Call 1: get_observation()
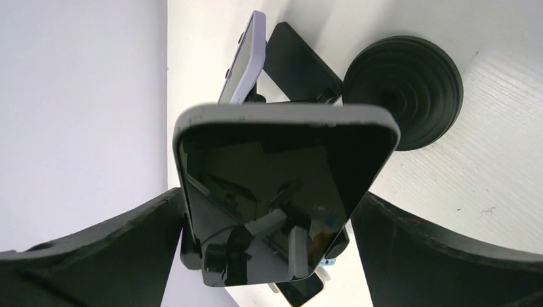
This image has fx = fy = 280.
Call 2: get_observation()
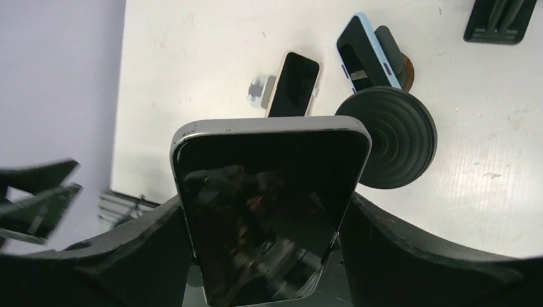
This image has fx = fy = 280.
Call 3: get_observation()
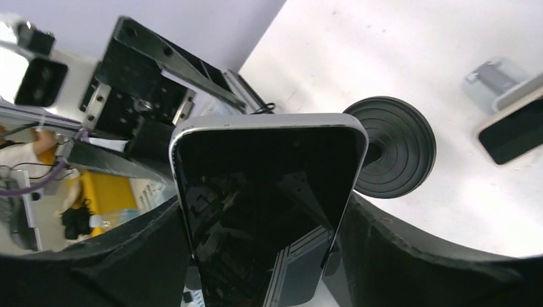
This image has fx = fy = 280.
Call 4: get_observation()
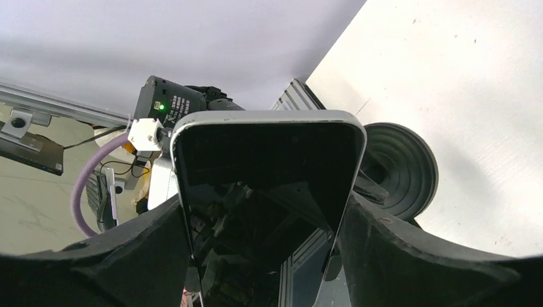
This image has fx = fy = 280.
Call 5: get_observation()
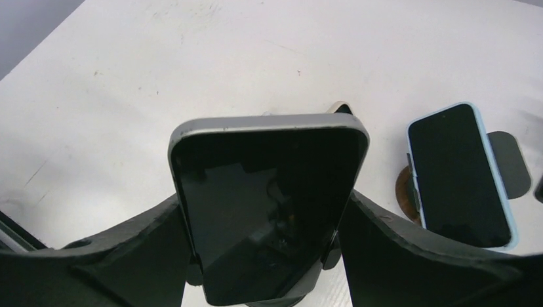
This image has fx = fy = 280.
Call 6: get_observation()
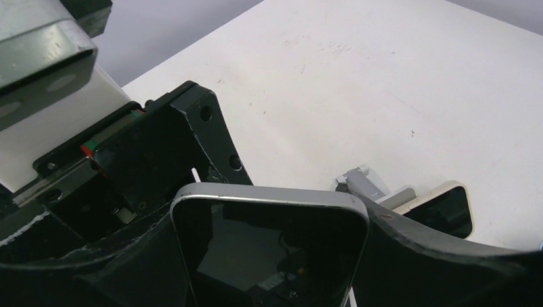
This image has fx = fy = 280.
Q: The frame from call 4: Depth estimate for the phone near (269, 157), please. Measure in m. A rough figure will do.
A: approx. 0.10 m
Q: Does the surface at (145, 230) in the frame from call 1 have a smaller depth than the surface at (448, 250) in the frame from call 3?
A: nope
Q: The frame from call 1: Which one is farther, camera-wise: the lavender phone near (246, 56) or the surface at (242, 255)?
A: the lavender phone near (246, 56)
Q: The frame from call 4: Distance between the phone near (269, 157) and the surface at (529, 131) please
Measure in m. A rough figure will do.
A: approx. 0.46 m
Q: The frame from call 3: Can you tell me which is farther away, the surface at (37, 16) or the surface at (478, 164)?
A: the surface at (37, 16)
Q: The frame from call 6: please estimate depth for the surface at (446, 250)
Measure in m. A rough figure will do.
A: approx. 0.06 m
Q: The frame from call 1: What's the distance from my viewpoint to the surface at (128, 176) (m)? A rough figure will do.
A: approx. 0.74 m
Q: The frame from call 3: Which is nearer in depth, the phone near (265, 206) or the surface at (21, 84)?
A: the phone near (265, 206)
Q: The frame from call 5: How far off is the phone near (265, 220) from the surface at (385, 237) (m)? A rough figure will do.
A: approx. 0.05 m
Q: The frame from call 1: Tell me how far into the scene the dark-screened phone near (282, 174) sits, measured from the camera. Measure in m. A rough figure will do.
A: approx. 0.09 m
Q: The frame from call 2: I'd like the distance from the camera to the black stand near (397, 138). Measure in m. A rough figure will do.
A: approx. 0.29 m
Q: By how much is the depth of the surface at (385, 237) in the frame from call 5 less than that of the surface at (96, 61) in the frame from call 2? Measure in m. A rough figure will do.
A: 0.72 m
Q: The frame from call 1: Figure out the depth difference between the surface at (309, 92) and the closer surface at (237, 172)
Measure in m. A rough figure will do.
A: approx. 0.25 m
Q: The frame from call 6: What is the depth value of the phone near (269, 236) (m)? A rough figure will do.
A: approx. 0.10 m
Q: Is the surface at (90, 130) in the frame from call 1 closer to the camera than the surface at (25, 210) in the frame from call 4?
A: yep
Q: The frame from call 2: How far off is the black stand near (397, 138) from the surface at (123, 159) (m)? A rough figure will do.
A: approx. 0.76 m
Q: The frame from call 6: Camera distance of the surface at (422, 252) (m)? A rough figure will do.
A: approx. 0.06 m
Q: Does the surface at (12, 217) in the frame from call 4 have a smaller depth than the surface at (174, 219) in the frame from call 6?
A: nope
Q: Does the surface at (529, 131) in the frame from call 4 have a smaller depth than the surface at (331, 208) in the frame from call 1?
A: nope
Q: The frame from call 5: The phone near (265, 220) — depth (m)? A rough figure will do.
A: approx. 0.12 m
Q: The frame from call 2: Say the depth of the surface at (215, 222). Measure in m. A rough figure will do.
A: approx. 0.12 m
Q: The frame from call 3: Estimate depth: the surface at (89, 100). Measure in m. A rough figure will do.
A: approx. 0.26 m
